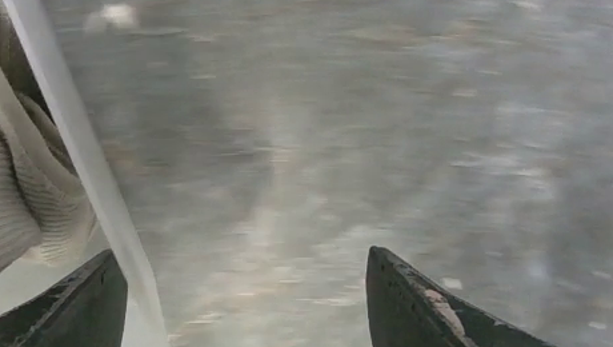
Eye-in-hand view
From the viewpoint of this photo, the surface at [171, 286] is 0.196 m away.
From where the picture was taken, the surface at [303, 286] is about 0.212 m away.
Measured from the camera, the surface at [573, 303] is 0.257 m away.
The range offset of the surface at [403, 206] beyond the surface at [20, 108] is 0.060 m.
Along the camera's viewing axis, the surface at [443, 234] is 0.226 m out.
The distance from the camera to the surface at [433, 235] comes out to 0.225 m.
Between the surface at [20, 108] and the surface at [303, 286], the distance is 0.114 m.
